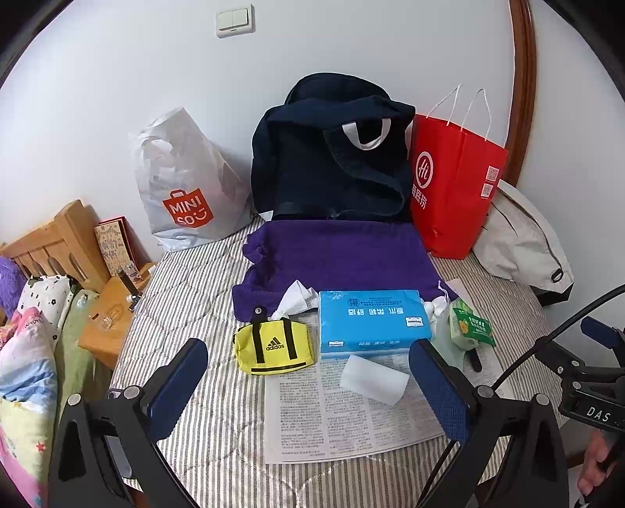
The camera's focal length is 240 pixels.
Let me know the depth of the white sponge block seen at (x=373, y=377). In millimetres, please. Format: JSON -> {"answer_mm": 249}
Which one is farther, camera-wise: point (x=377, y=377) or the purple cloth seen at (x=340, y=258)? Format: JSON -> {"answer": "purple cloth seen at (x=340, y=258)"}
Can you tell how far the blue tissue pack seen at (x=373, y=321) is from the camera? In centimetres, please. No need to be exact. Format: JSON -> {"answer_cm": 30}
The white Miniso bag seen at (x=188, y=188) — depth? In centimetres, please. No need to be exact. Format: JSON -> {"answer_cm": 39}
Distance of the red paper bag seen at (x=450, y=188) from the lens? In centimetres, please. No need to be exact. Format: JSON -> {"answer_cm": 39}
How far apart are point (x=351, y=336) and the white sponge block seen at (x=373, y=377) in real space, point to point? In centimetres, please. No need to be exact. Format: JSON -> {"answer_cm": 6}
